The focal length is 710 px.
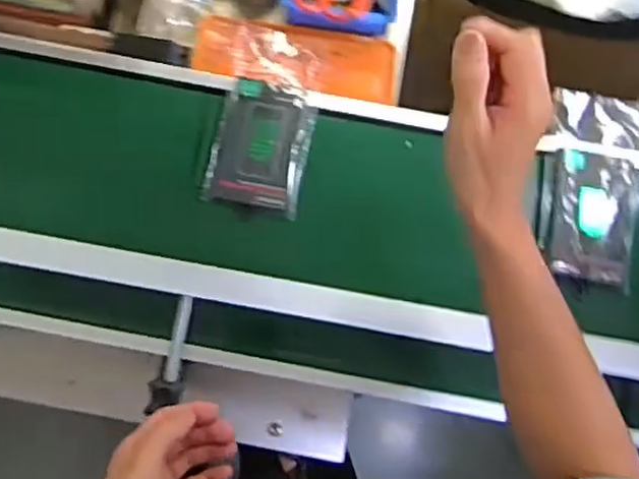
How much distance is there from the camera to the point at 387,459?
1975 millimetres

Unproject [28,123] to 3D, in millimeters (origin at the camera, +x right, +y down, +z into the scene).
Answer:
(-332, -131, 775)

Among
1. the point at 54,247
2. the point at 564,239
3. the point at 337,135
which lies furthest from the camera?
the point at 337,135

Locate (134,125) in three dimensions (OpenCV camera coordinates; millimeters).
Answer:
(-220, -136, 819)

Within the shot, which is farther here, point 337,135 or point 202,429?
point 337,135

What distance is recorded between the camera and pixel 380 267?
0.837 meters

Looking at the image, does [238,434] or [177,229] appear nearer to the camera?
[238,434]

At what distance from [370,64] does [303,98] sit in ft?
0.494

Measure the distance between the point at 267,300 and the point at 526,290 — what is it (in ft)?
0.957

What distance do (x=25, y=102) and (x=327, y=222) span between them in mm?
374

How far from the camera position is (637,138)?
755 millimetres

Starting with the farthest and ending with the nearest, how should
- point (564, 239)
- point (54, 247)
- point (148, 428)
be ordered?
point (564, 239) > point (54, 247) > point (148, 428)

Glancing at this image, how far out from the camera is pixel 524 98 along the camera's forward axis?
434 mm

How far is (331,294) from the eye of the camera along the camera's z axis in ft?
2.327

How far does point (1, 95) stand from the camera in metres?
0.754

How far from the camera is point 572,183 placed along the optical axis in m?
0.743

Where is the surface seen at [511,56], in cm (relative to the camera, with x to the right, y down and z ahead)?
(11.6, -11.2, 43.1)

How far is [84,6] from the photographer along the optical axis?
669 mm

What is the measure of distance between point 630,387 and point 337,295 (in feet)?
0.971

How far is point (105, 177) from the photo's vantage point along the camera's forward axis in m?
0.818

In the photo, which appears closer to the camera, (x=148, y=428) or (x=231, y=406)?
(x=148, y=428)

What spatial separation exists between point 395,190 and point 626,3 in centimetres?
54.0

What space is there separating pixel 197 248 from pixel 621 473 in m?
0.508
